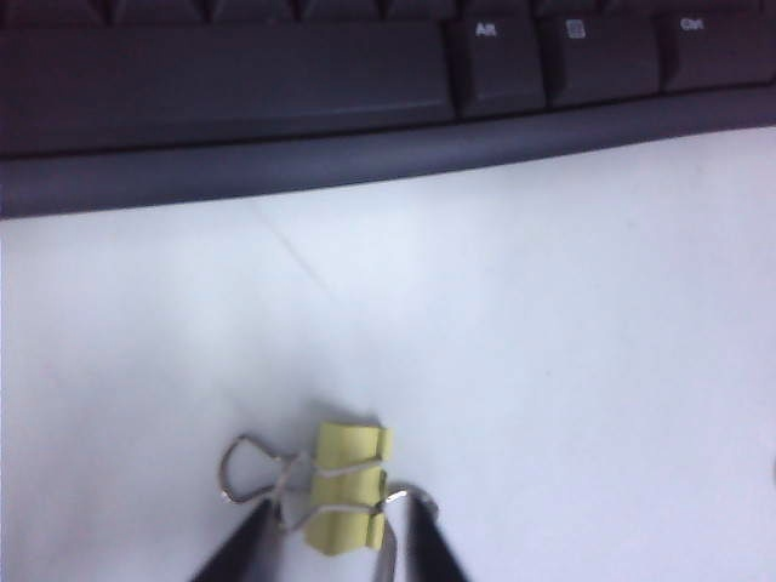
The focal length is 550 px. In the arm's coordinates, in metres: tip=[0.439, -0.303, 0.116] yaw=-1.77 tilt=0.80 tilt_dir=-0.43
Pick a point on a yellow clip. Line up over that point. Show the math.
Yellow clip: pixel (348, 488)
Spot straight below the gripper: (328, 499)
Error right in the image ≈ 0.005 m
Error up in the image ≈ 0.003 m
Image right, in the arm's axes = (cos(yaw), sin(yaw)) = (cos(-1.77), sin(-1.77)) = (-0.198, -0.980)
Image up, in the arm's axes = (-sin(yaw), cos(yaw)) = (0.980, -0.198)
Move = error right * image right + error up * image up = 0.005 * (-0.198, -0.980) + 0.003 * (0.980, -0.198) = (0.002, -0.005) m
Goal = tip + move = (0.439, -0.303) + (0.002, -0.005) = (0.441, -0.308) m
Length of the move = sqrt(0.002^2 + (-0.005)^2) = 0.005 m
Lined up already (within 0.02 m)? 0.005 < 0.02, so yes
